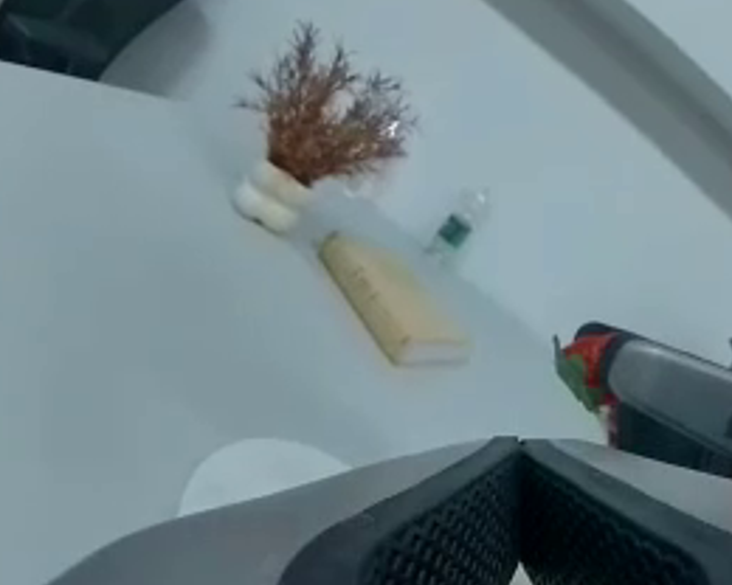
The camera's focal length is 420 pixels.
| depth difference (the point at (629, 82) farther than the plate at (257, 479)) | 512 mm |
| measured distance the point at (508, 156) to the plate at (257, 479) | 879 mm |
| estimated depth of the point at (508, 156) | 927 mm |
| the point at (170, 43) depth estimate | 1112 mm |
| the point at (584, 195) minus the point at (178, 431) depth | 609 mm |
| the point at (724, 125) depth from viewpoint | 703 mm |
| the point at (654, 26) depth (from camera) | 627 mm |
